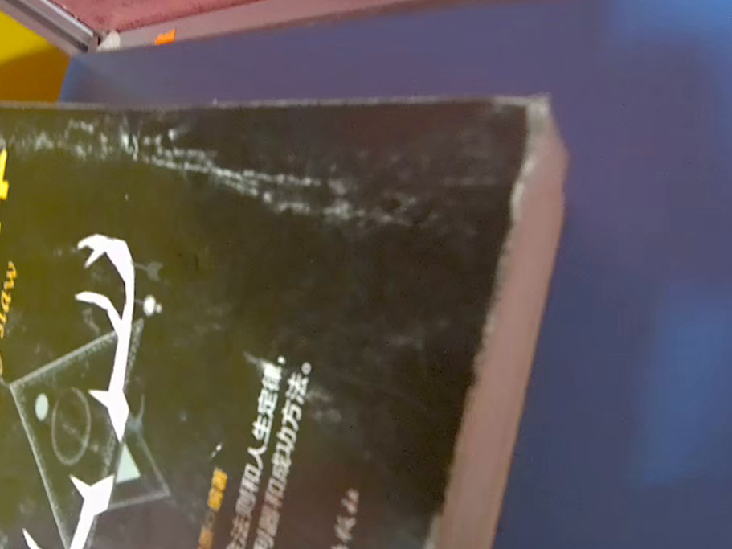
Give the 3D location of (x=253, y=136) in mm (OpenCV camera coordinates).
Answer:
(-21, -24, 100)

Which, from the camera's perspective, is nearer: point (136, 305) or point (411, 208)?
point (411, 208)

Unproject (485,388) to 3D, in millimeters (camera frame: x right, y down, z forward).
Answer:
(16, 15, 75)

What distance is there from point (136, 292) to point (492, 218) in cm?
7.4

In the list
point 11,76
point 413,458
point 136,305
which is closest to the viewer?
point 413,458

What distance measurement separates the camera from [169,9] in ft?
1.52

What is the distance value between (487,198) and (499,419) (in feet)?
0.10

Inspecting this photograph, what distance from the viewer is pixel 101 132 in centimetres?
12.4

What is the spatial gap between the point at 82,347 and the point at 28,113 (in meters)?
0.07

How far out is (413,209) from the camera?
0.269 feet

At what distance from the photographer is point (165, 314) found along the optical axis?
0.341ft

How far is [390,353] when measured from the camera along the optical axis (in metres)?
0.08

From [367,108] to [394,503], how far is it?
0.06 m

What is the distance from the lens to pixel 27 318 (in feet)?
0.42

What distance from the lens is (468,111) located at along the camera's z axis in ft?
0.26

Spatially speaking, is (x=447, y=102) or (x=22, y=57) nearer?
(x=447, y=102)

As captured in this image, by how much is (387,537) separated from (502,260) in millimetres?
39

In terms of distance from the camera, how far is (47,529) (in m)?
0.11

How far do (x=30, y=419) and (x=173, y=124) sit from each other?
76mm

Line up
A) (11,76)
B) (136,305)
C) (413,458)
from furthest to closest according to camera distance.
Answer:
1. (11,76)
2. (136,305)
3. (413,458)

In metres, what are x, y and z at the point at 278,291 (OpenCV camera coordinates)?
(-0.015, 0.003, 0.091)

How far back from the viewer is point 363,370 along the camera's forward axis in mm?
81

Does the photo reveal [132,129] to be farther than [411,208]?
Yes
